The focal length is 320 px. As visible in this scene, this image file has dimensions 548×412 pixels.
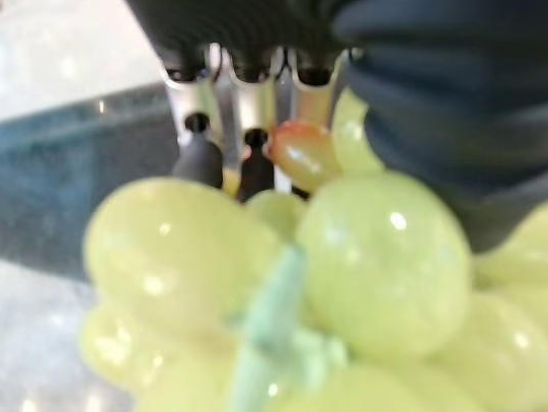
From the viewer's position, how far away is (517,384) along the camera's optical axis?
60 millimetres

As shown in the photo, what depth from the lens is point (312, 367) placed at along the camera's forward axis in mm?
59

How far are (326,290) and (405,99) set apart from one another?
3.9 cm

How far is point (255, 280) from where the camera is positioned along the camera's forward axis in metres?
0.07

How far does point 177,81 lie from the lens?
0.10 meters

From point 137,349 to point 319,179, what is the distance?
0.08 metres

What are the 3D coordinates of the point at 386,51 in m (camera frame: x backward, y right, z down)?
(-0.055, 0.020, -0.027)

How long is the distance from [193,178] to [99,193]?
0.563 ft

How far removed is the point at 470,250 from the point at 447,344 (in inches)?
0.87

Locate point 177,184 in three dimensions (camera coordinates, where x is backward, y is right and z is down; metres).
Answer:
(-0.071, -0.021, -0.005)

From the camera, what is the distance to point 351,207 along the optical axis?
0.06 meters

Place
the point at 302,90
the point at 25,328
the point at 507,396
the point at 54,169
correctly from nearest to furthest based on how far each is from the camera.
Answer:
1. the point at 507,396
2. the point at 302,90
3. the point at 54,169
4. the point at 25,328

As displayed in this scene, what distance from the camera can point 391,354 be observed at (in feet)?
0.20

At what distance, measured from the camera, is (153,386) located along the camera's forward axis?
0.07 metres

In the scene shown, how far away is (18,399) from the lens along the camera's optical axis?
0.50m

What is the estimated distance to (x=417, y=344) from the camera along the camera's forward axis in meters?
0.06

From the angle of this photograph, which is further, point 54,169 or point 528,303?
point 54,169

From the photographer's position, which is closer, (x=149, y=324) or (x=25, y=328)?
(x=149, y=324)

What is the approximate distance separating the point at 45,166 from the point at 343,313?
247mm

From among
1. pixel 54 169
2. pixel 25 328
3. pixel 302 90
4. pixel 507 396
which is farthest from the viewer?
pixel 25 328

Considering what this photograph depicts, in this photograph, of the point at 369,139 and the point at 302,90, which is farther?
the point at 302,90

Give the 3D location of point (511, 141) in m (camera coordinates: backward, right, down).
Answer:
(-0.048, 0.037, -0.010)
